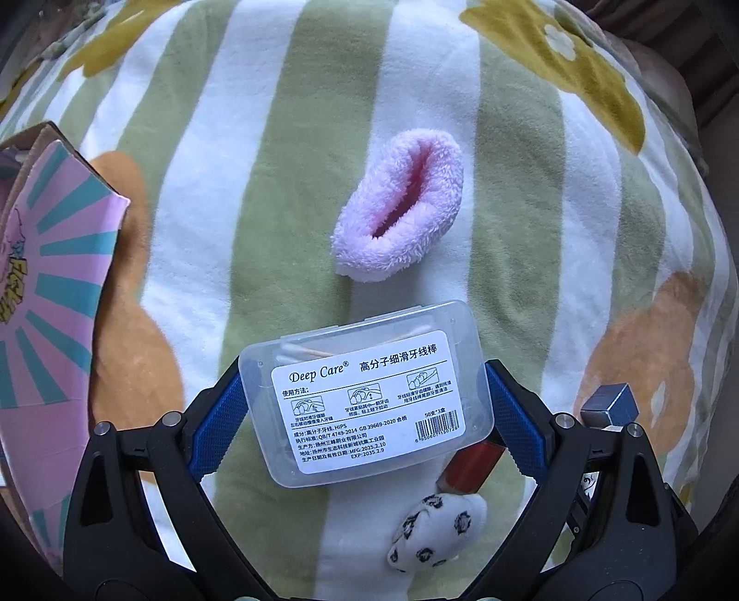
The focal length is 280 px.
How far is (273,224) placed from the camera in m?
0.141

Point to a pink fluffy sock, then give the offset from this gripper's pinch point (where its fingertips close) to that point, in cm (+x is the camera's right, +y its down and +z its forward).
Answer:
(402,208), offset (1.4, -6.9, -1.3)

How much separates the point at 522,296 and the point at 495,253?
28 millimetres

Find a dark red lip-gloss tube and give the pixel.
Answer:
[471, 467]

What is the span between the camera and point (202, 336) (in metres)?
0.132

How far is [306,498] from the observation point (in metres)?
0.130

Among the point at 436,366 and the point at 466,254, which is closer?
the point at 436,366

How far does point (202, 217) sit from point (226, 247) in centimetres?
2.4

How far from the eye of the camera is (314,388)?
89 mm

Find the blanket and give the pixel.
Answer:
(259, 185)

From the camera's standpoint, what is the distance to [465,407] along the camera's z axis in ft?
0.298

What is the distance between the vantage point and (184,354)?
0.130 meters

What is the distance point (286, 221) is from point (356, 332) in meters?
0.077

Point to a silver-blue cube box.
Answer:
[610, 405]

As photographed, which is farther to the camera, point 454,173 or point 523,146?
point 523,146

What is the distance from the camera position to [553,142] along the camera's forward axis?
0.152 metres

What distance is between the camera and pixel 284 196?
0.143 meters

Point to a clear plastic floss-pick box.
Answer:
[370, 393]

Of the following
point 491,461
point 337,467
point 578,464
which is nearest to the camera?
point 578,464

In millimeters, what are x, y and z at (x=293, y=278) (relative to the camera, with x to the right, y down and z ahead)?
(-36, -6, 137)

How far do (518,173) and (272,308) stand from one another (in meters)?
0.165

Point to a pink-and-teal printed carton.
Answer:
(51, 287)

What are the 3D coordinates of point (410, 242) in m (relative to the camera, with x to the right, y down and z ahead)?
(0.016, -0.019, 0.111)
